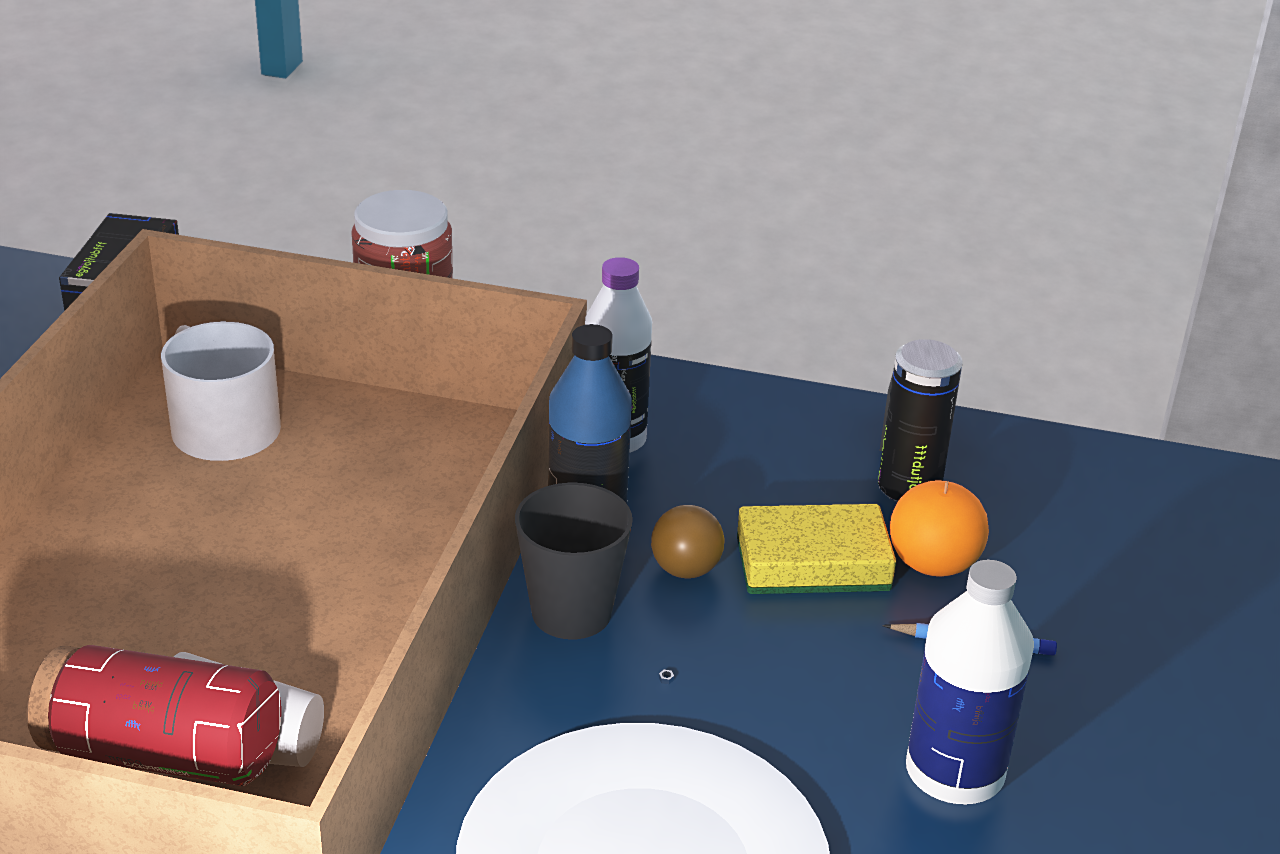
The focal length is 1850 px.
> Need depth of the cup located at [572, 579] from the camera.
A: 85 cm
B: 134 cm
B
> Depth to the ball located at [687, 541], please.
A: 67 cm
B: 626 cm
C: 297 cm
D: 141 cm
D
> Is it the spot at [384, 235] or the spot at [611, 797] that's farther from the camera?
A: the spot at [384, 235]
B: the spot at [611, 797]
A
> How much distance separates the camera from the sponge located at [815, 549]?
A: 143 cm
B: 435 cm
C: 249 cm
A
